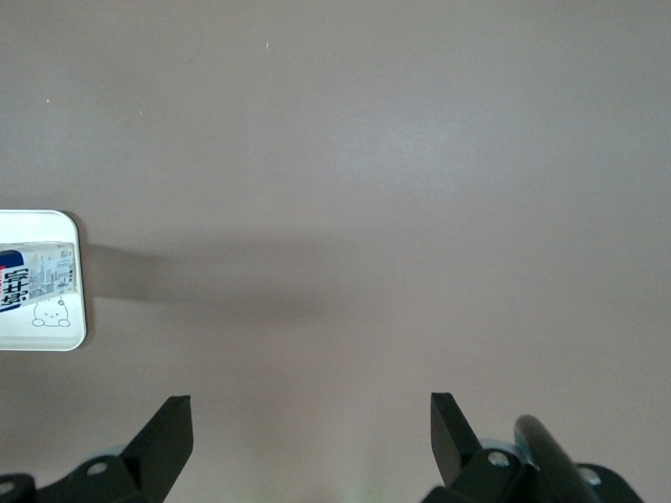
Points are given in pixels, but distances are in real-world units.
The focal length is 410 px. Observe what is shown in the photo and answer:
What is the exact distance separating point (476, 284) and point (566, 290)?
0.448 ft

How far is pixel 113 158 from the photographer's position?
0.592m

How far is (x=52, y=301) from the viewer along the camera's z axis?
2.039 ft

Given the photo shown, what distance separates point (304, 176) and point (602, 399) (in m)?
0.579

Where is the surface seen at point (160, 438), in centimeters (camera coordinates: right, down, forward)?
(-5.4, 5.7, 12.3)

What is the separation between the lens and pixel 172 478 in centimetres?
13.2

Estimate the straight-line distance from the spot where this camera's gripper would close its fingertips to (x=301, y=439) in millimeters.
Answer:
553

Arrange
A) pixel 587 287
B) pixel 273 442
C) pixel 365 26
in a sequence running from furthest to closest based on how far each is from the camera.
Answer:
pixel 273 442 > pixel 587 287 > pixel 365 26

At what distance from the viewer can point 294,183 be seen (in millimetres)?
592

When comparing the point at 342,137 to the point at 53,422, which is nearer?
the point at 342,137

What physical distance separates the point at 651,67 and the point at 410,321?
1.593ft

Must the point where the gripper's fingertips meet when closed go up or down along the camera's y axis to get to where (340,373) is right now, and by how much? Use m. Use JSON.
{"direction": "down", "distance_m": 0.130}

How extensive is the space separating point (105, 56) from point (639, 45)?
740 millimetres

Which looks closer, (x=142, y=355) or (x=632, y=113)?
(x=632, y=113)

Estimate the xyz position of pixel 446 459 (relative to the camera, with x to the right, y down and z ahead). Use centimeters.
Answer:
(3.4, 6.6, 12.8)

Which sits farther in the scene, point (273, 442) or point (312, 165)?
point (273, 442)

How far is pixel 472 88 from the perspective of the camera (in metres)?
0.563

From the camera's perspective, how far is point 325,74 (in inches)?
22.27

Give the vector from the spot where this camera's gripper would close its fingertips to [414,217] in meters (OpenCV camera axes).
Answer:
(0.123, -0.112, 0.431)

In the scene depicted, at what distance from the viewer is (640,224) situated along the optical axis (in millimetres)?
587

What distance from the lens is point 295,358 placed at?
25.00 inches

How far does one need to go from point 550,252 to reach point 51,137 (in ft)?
2.473

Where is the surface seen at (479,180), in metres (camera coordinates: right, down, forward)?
(0.204, -0.105, 0.584)

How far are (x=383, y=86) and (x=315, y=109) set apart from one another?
0.101m

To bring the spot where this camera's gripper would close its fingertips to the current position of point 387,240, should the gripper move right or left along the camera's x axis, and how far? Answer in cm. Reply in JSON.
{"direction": "right", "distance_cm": 8.3}

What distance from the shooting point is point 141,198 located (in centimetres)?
60.0

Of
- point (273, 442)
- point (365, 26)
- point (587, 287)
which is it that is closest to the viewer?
point (365, 26)
